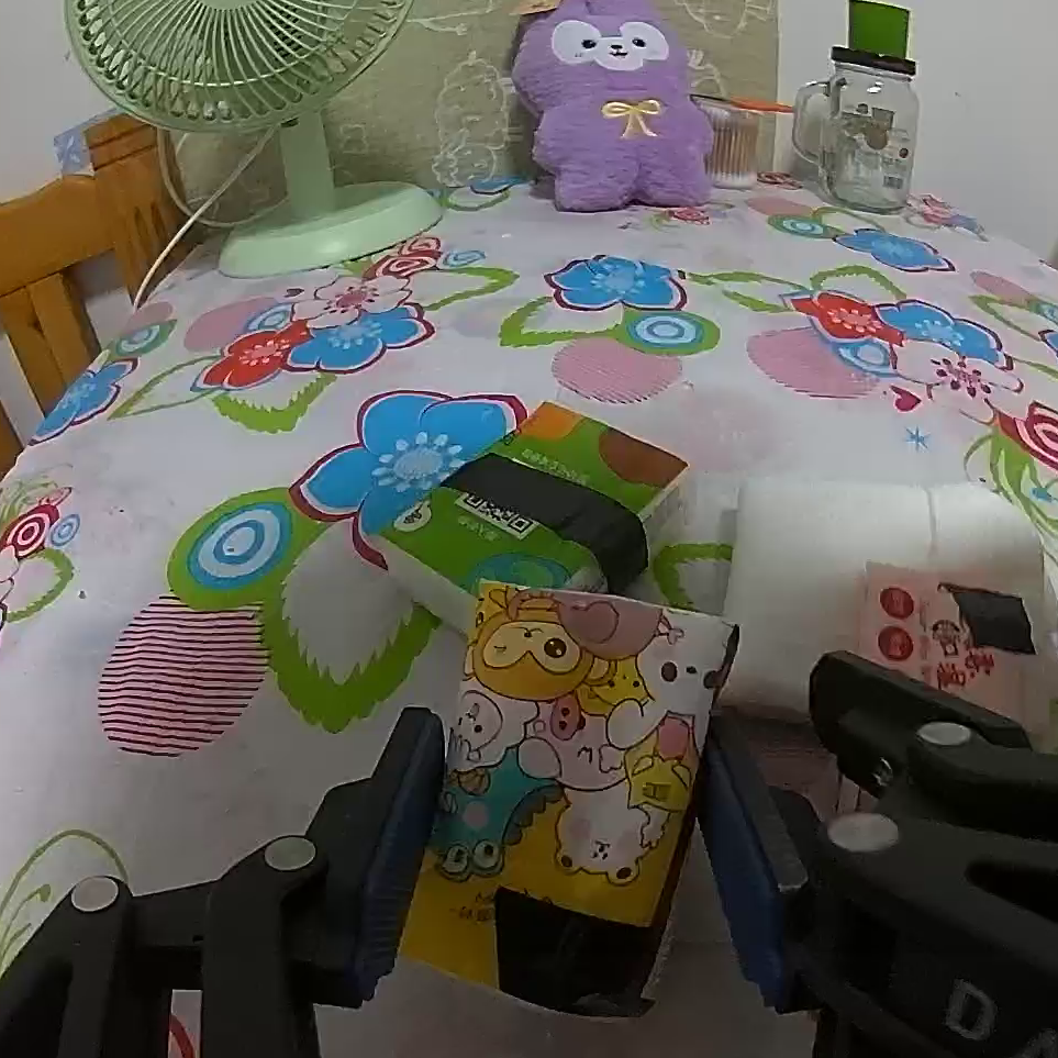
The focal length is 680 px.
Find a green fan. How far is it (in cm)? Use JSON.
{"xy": [203, 24], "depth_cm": 24.2}
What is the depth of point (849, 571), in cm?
15.1
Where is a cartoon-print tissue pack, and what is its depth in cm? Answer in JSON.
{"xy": [557, 505], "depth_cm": 17.2}
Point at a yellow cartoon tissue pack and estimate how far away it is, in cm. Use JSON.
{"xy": [552, 862], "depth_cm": 9.9}
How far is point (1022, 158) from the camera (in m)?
0.565
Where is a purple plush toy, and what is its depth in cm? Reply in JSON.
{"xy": [600, 69], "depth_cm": 40.3}
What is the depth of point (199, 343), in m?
0.328
